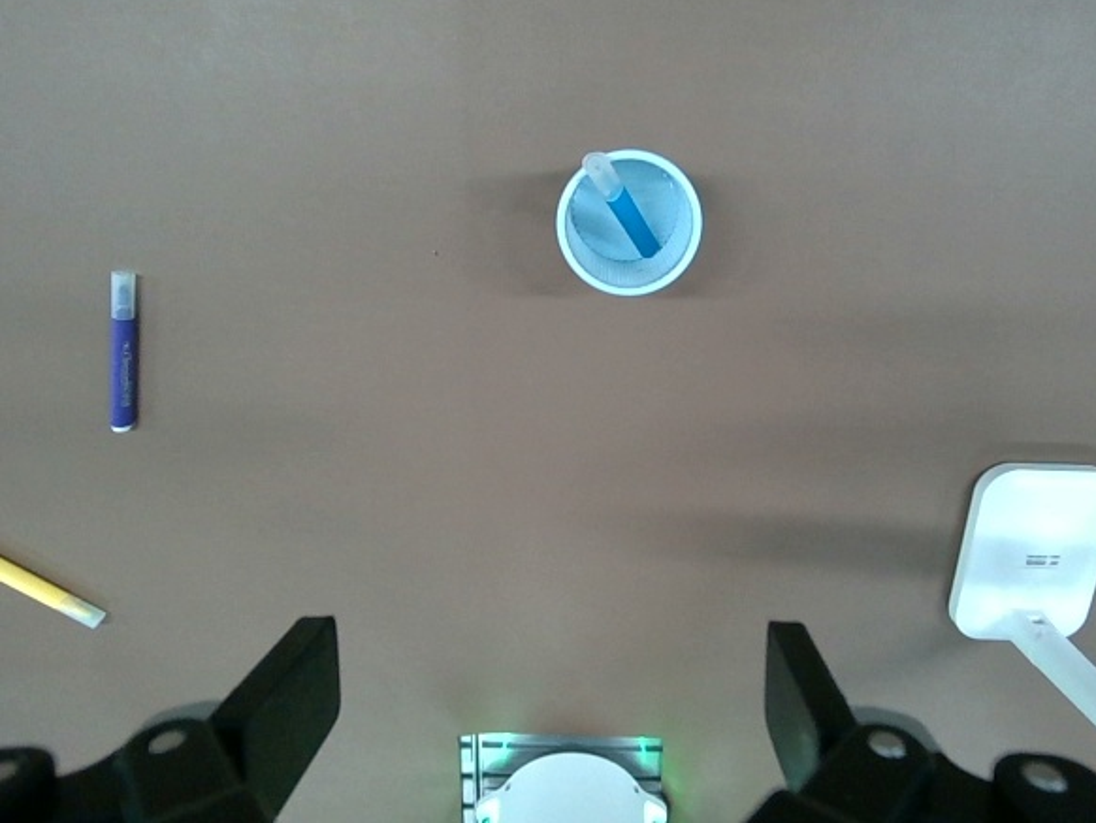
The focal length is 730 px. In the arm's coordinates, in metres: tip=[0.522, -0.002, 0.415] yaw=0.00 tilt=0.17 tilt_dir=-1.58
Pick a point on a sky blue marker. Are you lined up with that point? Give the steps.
Sky blue marker: pixel (626, 211)
Going straight down, the gripper lands at: (588, 298)
Offset right in the image ≈ 0.026 m
Offset up in the image ≈ 0.070 m
Image right, in the arm's axes = (cos(yaw), sin(yaw)) = (cos(0.00), sin(0.00)) = (1.000, 0.000)
Image up, in the arm's axes = (-sin(yaw), cos(yaw)) = (0.000, 1.000)
Move = offset right * image right + offset up * image up = 0.026 * (1.000, 0.000) + 0.070 * (0.000, 1.000) = (0.026, 0.070) m
Target = tip + move = (0.522, -0.002) + (0.026, 0.070) = (0.548, 0.068) m
Distance to move = sqrt(0.026^2 + 0.070^2) = 0.075 m
Lined up (within 0.02 m)? 0.075 >= 0.02, so no
